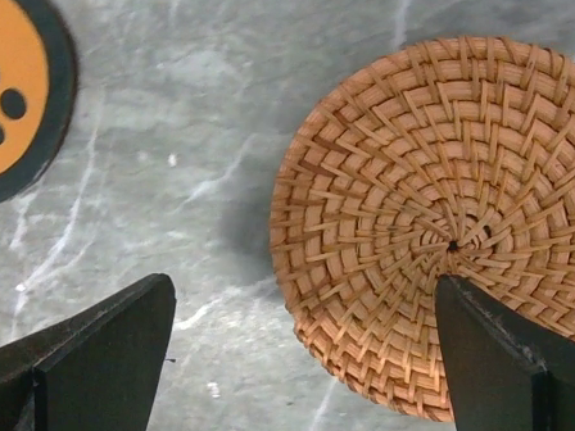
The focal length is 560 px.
the spot at <229, 203> depth estimate = 168 mm
the spot at <571, 255> distance from lens = 137 mm
the spot at <302, 208> camera distance = 153 mm
relative depth the spot at <3, 72> wrt the spot at <108, 338> = 66 mm
